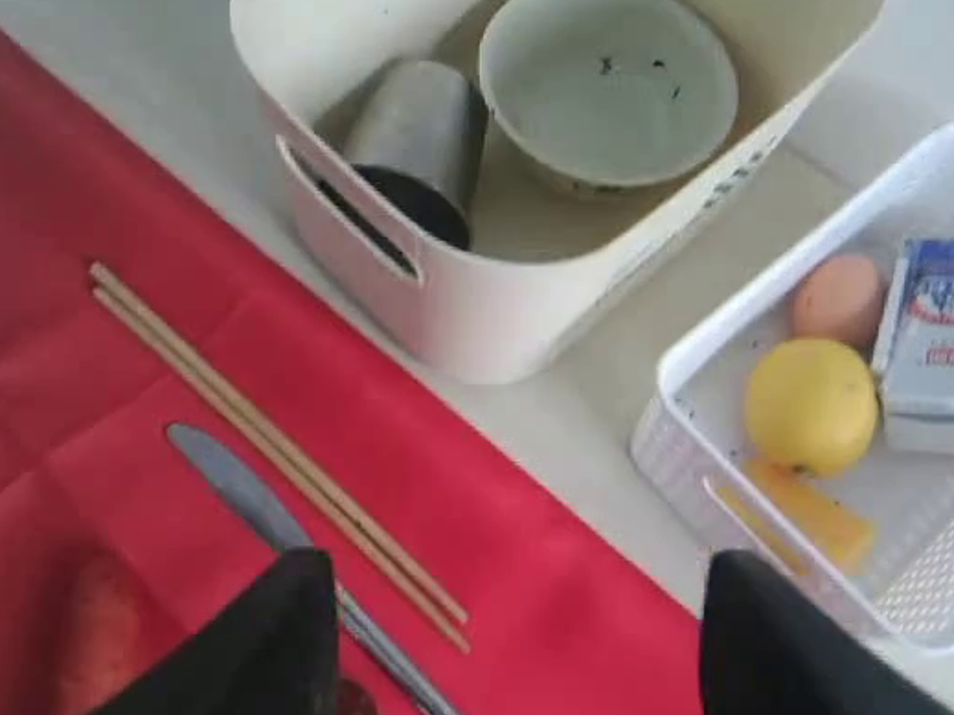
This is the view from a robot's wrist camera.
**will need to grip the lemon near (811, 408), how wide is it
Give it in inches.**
About 2.2in.

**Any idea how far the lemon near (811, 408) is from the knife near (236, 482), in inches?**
About 9.8in apart.

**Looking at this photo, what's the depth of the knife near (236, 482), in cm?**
39.4cm or so.

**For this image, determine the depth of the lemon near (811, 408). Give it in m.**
Estimated at 0.385m.

